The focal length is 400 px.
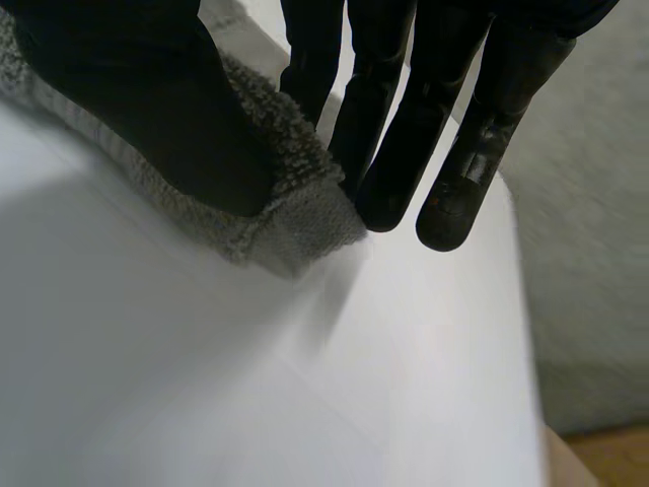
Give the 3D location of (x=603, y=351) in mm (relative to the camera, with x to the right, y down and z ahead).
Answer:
(528, 208, 739)

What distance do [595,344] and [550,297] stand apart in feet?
0.434

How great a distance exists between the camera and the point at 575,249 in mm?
656

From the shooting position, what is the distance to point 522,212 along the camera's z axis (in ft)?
2.145

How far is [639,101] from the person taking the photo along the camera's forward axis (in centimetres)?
51.8

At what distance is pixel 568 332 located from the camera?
744 mm

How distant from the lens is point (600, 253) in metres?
0.645

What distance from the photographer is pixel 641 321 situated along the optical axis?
68.1 centimetres

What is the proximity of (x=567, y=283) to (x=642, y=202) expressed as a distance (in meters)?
0.177

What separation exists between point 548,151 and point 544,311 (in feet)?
1.035

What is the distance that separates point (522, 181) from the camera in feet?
2.051

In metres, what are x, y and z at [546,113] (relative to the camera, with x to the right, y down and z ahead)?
(0.319, -0.180, 0.562)

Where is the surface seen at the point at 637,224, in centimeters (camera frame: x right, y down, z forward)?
(48.1, -2.3, 60.2)

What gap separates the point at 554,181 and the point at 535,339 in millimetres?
338

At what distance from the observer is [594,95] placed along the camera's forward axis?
0.531m

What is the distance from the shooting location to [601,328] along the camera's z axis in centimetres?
71.4
